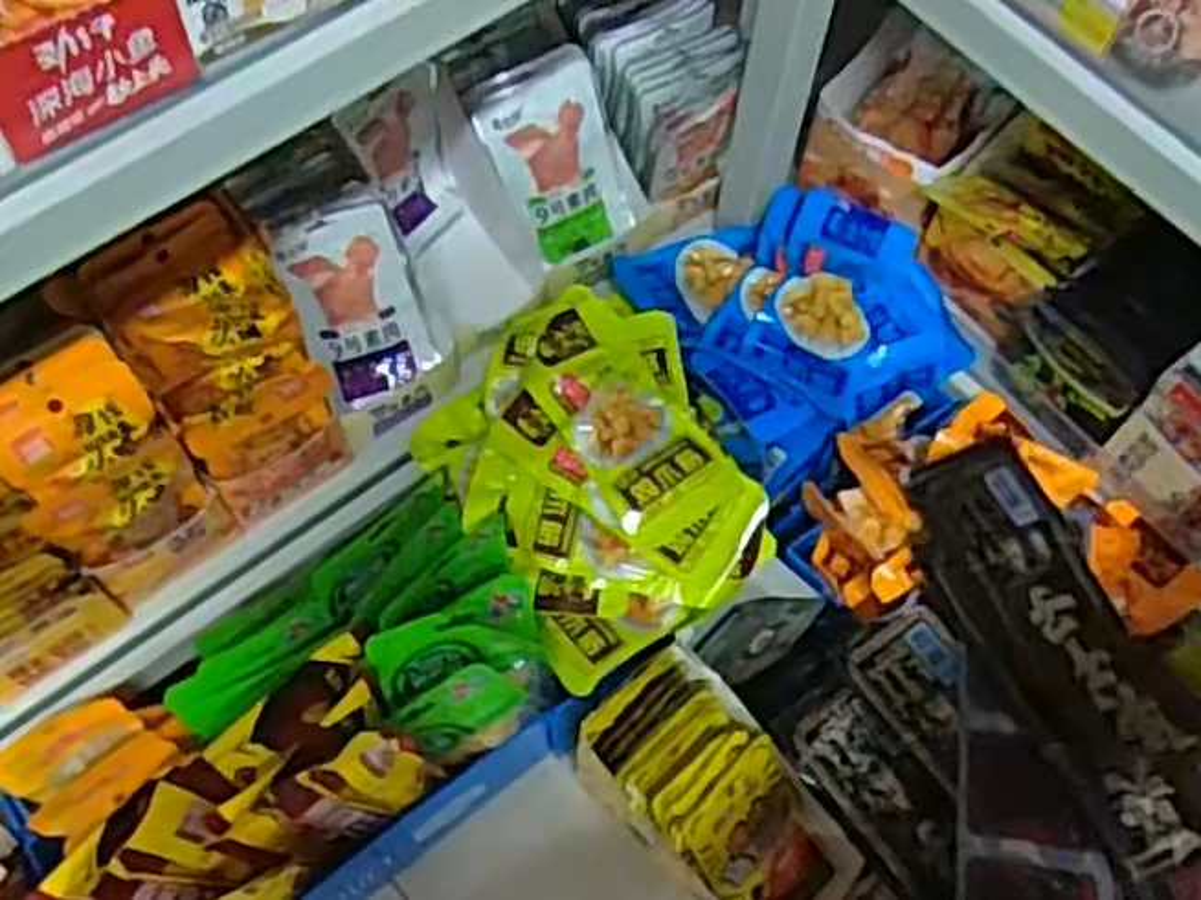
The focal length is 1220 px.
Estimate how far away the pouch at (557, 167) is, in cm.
75.7
